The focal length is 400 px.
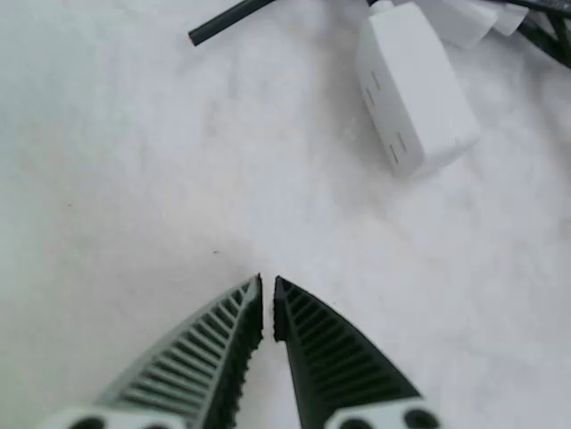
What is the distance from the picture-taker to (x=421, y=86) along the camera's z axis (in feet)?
0.474

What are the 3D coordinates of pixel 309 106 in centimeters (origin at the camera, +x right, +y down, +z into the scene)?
(1.4, -4.5, 17.7)

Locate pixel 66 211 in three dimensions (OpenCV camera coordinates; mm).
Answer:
(-89, 0, 172)

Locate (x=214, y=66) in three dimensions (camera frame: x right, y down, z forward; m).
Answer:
(-0.028, -0.063, 0.179)

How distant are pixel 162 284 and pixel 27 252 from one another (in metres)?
0.058

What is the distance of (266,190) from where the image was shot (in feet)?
0.570

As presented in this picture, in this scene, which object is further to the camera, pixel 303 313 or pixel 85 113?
pixel 85 113

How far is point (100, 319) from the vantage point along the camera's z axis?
0.541ft

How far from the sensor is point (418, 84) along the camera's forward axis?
14.5 cm

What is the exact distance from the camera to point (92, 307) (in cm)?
16.6

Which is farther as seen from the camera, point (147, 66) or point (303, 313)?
point (147, 66)

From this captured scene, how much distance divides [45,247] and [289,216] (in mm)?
102

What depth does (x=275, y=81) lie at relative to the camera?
0.584ft

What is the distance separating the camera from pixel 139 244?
170mm

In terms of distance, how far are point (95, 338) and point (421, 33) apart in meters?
0.171

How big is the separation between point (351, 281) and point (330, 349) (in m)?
0.073

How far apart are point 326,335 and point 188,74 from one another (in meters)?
0.129

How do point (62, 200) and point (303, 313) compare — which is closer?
point (303, 313)

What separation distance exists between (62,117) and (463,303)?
0.187m

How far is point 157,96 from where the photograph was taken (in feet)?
0.582

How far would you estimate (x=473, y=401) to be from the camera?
0.536ft
